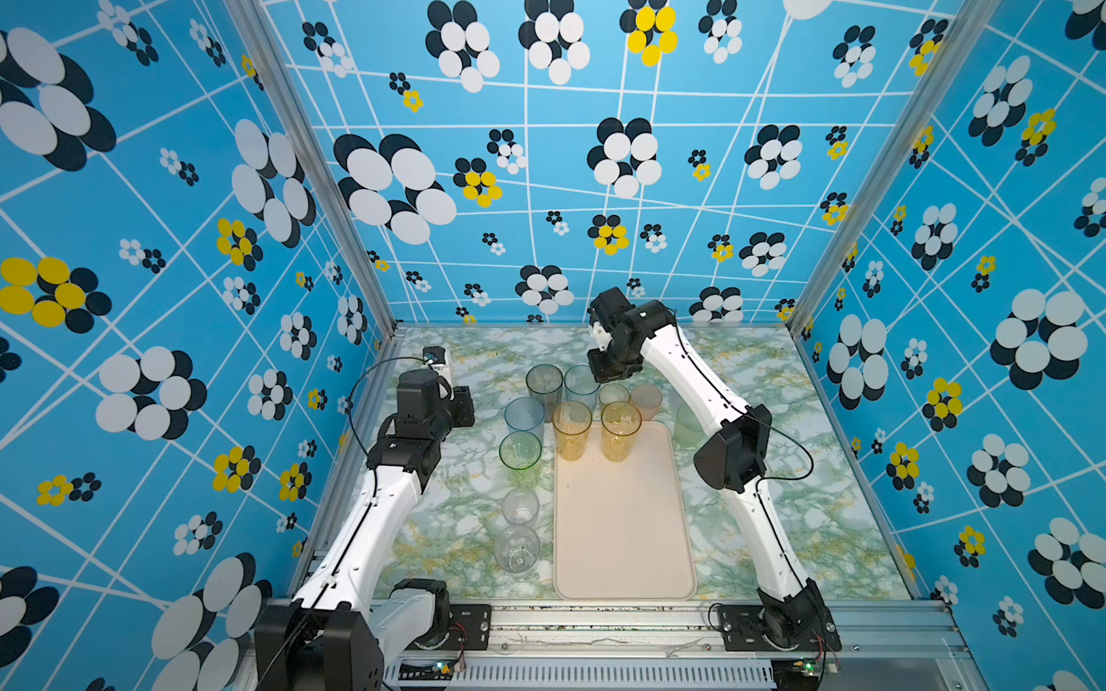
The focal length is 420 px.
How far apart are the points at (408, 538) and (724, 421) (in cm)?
65.9
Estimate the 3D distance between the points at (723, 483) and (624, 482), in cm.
32.5
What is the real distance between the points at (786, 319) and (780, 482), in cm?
53.9
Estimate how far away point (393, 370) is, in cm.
113.5
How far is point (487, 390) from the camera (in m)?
1.09
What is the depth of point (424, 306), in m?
1.23
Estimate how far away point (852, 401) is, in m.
1.02
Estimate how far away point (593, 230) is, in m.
1.04
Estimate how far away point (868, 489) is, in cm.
96.3
